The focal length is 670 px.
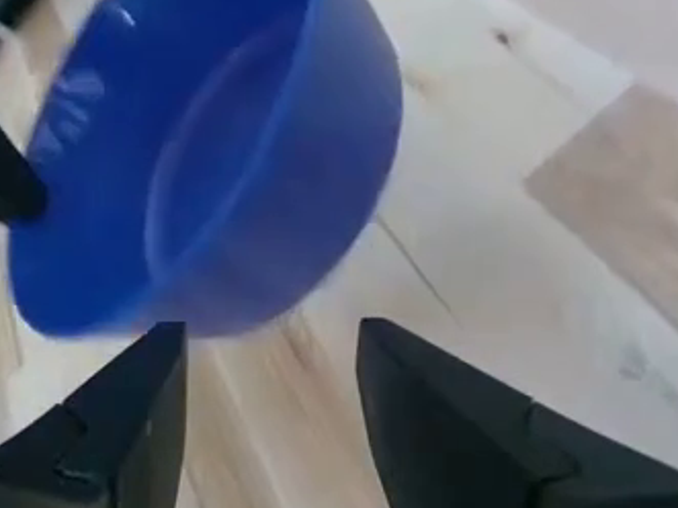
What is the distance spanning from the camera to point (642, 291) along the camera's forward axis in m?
0.206

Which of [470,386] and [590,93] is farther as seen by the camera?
[590,93]

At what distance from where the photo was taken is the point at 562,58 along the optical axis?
244 mm

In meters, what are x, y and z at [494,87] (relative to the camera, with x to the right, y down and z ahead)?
(0.055, -0.061, 0.254)

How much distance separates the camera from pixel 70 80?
0.200m

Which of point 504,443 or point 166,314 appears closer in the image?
point 504,443

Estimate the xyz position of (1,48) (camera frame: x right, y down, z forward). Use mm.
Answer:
(-291, -179, 528)

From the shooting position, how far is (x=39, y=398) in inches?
13.16

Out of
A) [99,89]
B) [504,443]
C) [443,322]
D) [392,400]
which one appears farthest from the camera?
[443,322]

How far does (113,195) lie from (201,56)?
0.052 metres

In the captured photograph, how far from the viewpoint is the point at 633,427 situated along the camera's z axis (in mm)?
195

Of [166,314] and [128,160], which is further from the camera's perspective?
[128,160]

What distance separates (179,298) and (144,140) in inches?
3.71

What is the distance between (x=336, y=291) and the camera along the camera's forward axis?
10.21 inches

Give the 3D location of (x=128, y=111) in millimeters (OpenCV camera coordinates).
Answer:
(-68, -46, 206)

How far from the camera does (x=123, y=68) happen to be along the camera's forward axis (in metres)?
0.203

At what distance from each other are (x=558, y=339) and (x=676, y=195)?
5.3cm

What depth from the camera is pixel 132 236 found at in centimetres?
19.9

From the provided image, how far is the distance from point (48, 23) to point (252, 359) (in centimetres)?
37.0

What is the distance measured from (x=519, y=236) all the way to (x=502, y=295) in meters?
0.021

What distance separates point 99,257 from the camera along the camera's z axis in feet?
0.623

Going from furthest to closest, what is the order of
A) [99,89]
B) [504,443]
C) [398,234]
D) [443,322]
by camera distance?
1. [398,234]
2. [443,322]
3. [99,89]
4. [504,443]

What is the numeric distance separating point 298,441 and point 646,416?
0.367 ft
